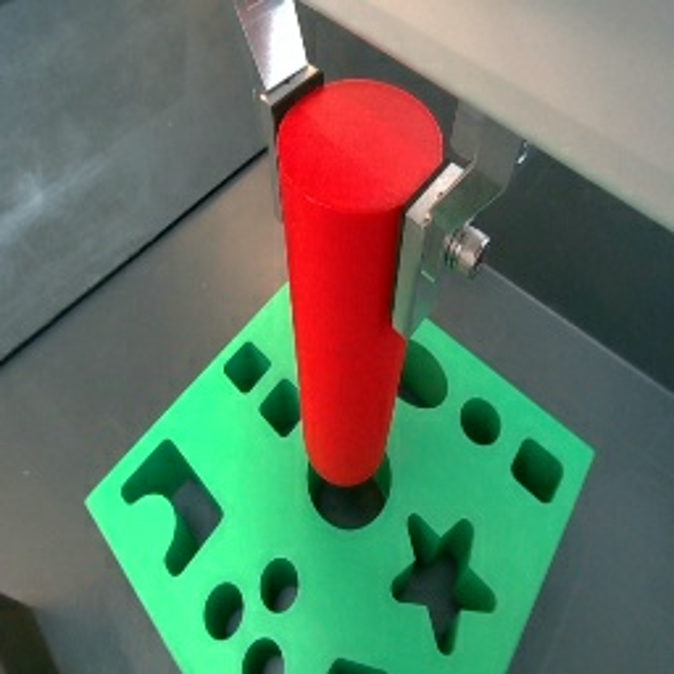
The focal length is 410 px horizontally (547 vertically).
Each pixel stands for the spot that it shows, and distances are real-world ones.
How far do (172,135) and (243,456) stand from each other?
0.312 m

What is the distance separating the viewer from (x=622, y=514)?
0.933 ft

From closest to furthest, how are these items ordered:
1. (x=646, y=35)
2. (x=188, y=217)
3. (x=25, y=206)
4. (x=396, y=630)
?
(x=646, y=35), (x=396, y=630), (x=25, y=206), (x=188, y=217)

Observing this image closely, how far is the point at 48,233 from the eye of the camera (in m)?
0.385

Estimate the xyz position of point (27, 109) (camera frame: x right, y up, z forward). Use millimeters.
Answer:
(-281, 159, 379)

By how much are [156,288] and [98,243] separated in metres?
0.069

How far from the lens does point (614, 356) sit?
0.345 meters

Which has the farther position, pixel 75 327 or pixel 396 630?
pixel 75 327

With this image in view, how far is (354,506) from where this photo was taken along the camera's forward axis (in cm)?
29.2

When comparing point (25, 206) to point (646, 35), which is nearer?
point (646, 35)

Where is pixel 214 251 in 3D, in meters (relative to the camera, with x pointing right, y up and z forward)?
(-0.118, 0.066, 0.421)

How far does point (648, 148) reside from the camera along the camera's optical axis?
2.36 inches

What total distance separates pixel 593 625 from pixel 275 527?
8.04 inches

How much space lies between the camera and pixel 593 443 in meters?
0.310

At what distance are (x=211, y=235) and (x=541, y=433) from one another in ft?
1.101

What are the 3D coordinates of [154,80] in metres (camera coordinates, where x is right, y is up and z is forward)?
(-0.189, 0.207, 0.439)

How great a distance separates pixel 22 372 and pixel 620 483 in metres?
0.490

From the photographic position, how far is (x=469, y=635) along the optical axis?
0.211 m

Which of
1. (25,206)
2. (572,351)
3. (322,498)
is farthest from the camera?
(25,206)

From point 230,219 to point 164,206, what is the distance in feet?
0.231

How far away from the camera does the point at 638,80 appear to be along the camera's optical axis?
57mm

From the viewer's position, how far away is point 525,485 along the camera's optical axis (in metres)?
0.284

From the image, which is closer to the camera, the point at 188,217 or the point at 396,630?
the point at 396,630
